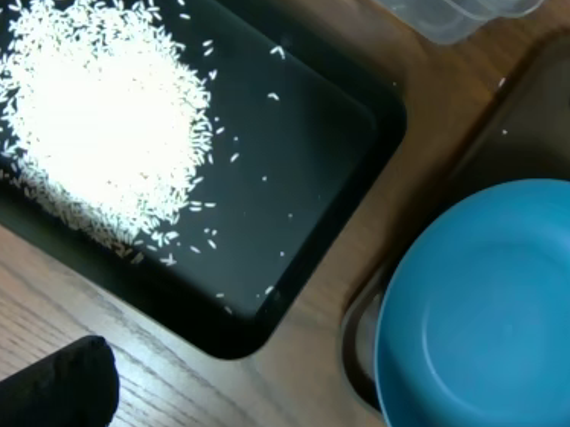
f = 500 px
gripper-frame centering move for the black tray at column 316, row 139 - 18 mm to the left, 43 mm down.
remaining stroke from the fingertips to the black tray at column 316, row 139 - 235 mm.
